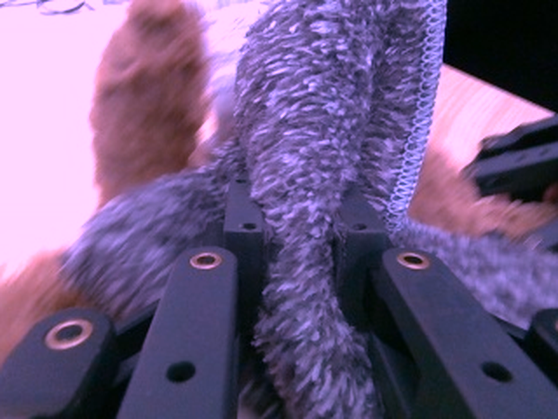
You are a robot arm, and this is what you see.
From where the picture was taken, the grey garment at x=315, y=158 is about 0.094 metres away.
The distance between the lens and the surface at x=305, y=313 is 0.080 metres.
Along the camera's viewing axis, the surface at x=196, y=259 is 0.078 metres out.
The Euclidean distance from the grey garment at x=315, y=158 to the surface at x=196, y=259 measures 0.038 metres.
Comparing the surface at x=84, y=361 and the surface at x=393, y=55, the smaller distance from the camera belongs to the surface at x=84, y=361.
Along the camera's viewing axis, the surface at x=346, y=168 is 0.099 metres out.
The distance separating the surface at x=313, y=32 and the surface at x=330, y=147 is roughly 0.031 metres.
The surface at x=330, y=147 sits 0.096 metres from the camera.
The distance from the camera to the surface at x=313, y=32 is 0.099 metres.
